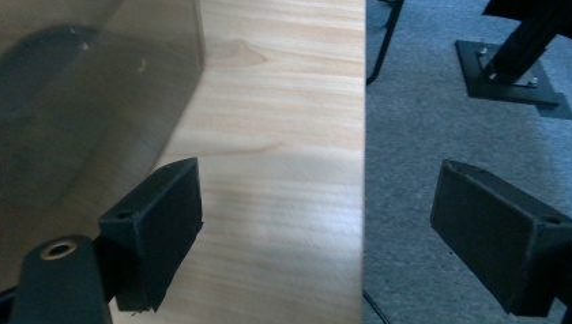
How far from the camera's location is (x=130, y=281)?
0.06 metres

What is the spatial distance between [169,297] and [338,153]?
0.322 ft

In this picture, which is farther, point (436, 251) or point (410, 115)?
point (410, 115)

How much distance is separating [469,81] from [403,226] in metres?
0.63

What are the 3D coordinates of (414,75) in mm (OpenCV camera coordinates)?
(472, -317, 1079)

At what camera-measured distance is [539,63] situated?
3.697ft

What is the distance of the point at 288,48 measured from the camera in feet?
0.63

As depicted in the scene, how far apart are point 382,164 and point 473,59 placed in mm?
615

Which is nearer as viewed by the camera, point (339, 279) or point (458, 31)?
point (339, 279)

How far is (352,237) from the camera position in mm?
127

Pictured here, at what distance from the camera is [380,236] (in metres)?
0.77

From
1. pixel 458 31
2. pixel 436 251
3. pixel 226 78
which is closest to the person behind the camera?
pixel 226 78

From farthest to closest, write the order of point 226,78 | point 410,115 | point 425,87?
point 425,87 → point 410,115 → point 226,78

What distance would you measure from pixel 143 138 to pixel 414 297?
29.26 inches

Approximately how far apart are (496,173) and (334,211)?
0.96 m

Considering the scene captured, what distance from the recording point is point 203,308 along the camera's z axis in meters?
0.11

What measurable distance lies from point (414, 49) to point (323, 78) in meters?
1.16

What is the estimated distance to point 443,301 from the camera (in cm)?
69.2

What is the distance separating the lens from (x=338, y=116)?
16.2cm

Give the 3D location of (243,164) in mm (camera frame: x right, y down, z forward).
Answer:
(-21, 1, 145)

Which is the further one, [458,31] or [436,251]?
[458,31]

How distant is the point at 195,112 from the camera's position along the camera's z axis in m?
0.16

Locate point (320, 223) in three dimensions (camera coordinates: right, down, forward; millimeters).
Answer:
(15, 27, 130)
